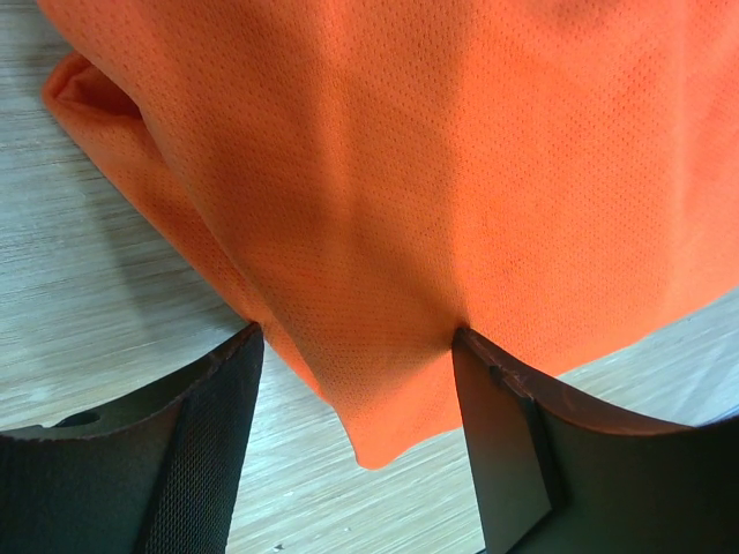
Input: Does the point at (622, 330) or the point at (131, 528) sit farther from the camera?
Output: the point at (622, 330)
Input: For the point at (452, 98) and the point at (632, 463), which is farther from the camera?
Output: the point at (452, 98)
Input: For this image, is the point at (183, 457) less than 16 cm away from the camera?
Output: yes
